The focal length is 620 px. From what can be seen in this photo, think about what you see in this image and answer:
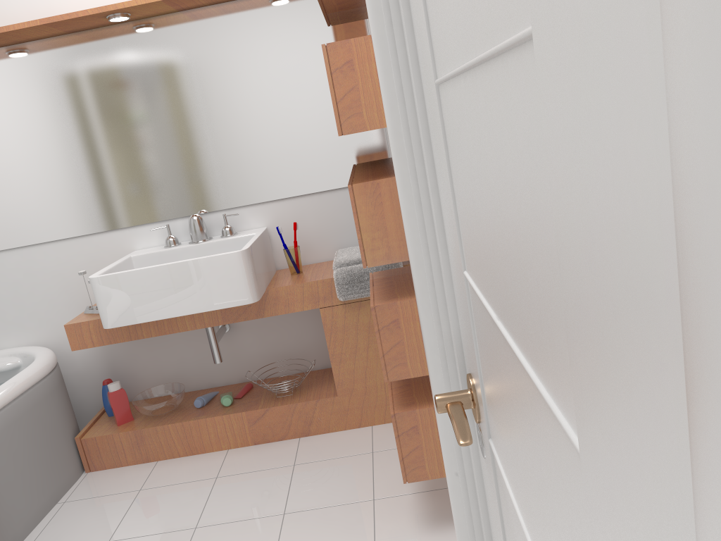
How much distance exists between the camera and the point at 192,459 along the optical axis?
2817 mm

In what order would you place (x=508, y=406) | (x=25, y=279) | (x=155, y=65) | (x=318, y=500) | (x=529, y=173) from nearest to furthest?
(x=529, y=173) < (x=508, y=406) < (x=318, y=500) < (x=155, y=65) < (x=25, y=279)

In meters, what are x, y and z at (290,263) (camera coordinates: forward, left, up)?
(2.82, 0.32, 0.03)

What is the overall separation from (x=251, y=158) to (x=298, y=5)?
70 cm

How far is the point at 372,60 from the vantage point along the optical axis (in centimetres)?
168

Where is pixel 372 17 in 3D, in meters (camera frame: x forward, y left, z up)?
(0.85, -0.02, 0.34)

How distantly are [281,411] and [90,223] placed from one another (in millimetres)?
1268

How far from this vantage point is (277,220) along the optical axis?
2961 millimetres

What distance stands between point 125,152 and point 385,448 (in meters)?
1.77

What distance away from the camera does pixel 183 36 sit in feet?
9.06

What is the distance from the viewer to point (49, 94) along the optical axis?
2826mm

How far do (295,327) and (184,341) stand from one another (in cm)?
56

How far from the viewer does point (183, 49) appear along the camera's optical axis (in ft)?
9.11

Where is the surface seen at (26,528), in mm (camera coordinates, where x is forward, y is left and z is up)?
(2451, 1312, -1013)

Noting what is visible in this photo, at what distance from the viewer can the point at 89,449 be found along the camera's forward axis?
112 inches

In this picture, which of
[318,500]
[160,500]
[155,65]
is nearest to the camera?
[318,500]

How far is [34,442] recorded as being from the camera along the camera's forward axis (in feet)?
8.45

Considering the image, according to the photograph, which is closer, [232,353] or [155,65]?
[155,65]

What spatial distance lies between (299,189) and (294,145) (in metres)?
0.20

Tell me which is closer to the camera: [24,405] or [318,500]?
[318,500]

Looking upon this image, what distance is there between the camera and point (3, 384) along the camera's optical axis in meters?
2.52

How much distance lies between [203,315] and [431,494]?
47.5 inches

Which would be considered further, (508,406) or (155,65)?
(155,65)
